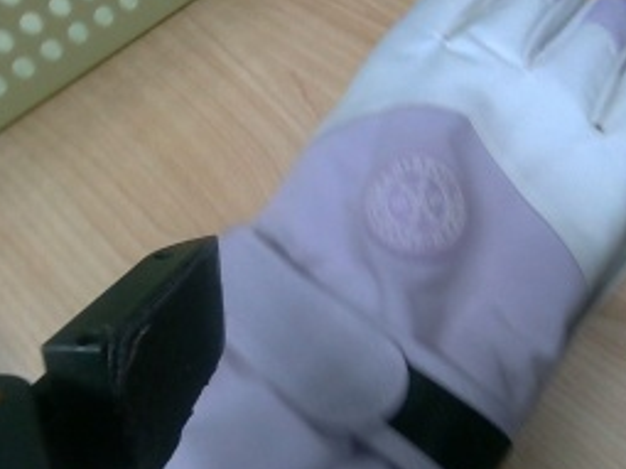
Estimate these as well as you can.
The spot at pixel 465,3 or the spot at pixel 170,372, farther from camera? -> The spot at pixel 465,3
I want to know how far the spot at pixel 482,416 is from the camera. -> 13.2 cm
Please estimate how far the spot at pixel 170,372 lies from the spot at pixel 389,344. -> 7.0 cm
